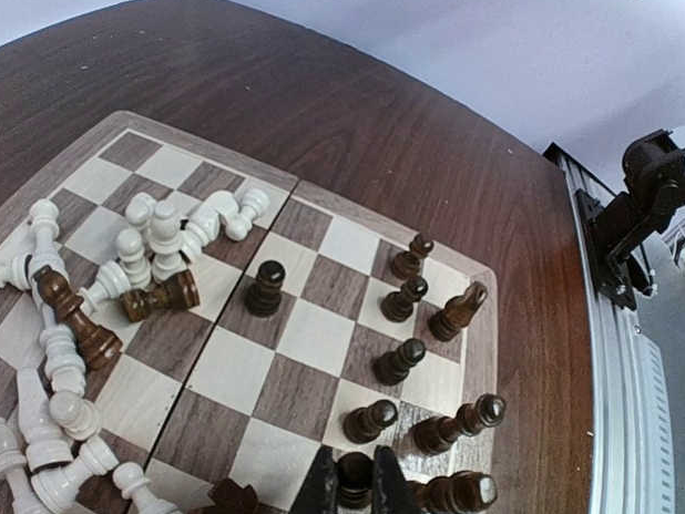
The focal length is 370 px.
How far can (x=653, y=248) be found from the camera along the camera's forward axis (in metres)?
0.469

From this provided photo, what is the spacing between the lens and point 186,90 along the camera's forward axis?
297 mm

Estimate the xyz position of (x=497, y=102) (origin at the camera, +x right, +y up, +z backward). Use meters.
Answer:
(0.237, 0.241, -0.512)

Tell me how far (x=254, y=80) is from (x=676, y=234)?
73.3 cm

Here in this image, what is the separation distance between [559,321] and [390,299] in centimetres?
18.0

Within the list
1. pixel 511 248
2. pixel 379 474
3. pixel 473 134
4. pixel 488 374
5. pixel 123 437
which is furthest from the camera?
pixel 473 134

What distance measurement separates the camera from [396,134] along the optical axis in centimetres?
36.1

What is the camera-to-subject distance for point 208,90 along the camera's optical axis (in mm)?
308

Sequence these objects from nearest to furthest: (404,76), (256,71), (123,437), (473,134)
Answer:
(123,437)
(256,71)
(473,134)
(404,76)

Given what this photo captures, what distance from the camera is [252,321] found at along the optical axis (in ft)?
0.520

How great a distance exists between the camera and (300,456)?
129mm

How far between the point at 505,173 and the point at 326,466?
402 mm

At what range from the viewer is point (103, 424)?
109 mm

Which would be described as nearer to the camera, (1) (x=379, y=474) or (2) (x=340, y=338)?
(1) (x=379, y=474)

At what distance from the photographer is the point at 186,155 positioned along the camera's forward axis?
0.209m

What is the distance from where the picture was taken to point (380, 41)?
0.500m

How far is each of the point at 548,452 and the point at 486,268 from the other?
0.426 ft

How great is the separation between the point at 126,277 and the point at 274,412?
0.267 ft

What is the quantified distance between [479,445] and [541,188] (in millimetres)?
361

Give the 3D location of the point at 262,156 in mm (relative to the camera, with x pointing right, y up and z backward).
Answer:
(-60, 75, -270)

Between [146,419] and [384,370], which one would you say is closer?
[146,419]

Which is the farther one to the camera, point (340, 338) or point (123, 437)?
point (340, 338)

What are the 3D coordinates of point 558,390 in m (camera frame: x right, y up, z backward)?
(0.153, -0.094, -0.224)
